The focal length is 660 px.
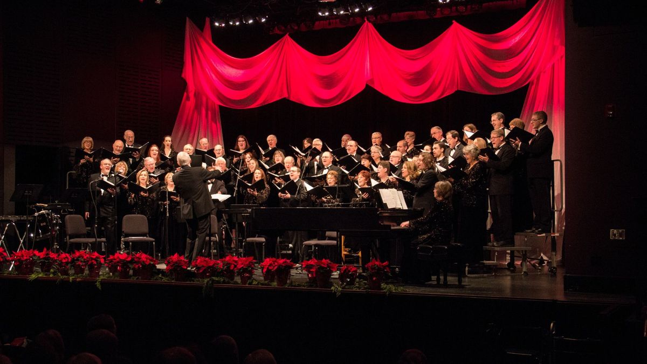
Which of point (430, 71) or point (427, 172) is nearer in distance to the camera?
point (427, 172)

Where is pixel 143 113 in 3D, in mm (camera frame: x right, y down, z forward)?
(-3414, -1300, 12602)

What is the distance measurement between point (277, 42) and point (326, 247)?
3.77 meters

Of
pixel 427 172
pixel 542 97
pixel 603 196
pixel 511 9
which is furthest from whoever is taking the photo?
pixel 511 9

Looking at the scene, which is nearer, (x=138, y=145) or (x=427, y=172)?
(x=427, y=172)

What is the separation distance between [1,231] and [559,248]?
27.7ft

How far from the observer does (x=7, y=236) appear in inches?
417

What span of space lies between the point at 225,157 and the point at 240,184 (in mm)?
1561

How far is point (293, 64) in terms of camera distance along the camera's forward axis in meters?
11.0

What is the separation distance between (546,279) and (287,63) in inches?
226

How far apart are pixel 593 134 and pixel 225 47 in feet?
28.4

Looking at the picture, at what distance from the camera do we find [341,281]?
21.0 ft

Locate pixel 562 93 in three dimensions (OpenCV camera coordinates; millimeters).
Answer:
(3265, -1207, 9062)

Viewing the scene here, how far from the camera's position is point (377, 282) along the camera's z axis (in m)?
6.17

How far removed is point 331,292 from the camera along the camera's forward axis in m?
6.18

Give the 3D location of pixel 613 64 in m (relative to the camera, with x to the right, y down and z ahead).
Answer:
(2.79, -1.13, 6.39)

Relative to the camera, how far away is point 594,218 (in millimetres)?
6469

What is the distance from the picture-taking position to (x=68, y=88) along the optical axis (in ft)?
38.2

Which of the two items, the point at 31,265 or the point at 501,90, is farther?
the point at 501,90

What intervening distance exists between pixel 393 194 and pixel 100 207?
473 cm

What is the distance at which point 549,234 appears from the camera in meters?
8.15

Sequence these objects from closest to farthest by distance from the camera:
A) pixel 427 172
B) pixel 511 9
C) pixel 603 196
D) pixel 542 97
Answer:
1. pixel 603 196
2. pixel 427 172
3. pixel 542 97
4. pixel 511 9

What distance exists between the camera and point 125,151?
10758 mm
